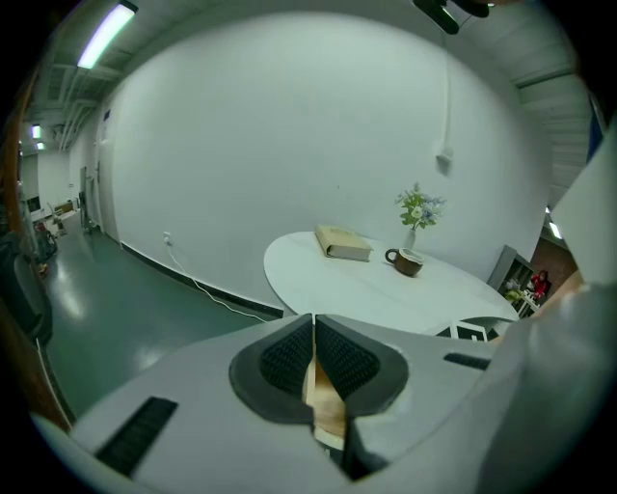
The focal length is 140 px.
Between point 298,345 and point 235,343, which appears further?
point 298,345

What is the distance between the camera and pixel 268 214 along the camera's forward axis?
0.765 m

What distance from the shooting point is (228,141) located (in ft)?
2.090

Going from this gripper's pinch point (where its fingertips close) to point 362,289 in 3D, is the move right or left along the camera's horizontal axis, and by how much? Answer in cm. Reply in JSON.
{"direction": "right", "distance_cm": 11.1}

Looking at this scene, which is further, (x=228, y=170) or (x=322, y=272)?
(x=228, y=170)

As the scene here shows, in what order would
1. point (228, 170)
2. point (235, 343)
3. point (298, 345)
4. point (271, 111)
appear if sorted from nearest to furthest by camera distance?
point (235, 343) < point (298, 345) < point (271, 111) < point (228, 170)

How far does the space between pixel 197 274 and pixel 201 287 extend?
0.117 meters

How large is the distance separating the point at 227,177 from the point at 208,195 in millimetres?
175

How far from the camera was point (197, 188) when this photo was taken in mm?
740

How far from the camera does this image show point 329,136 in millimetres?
608

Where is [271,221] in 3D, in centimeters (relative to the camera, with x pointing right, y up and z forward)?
(-22.1, 12.9, 77.7)

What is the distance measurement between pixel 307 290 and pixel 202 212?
2.949 feet

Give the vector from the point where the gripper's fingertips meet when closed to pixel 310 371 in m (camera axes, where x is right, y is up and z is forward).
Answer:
(-0.009, -0.201, 0.127)

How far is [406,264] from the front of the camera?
0.435m

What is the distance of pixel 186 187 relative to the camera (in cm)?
74.0

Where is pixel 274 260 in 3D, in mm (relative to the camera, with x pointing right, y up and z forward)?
(-96, -42, 365)

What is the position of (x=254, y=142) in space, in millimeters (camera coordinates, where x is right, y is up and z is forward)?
(-294, 532, 636)

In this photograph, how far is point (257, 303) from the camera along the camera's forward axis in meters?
1.003

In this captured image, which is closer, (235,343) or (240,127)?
(235,343)

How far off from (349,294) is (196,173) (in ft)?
3.438

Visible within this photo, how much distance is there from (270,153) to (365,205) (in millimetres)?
557

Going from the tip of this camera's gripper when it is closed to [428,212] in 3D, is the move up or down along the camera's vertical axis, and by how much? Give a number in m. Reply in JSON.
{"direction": "up", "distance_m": 0.169}

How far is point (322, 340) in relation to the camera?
0.095 metres

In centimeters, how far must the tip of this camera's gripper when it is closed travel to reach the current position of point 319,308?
15.4

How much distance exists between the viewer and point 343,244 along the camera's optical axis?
451mm

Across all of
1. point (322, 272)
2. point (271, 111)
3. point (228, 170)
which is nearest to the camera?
point (322, 272)

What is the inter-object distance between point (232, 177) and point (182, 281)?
3.354ft
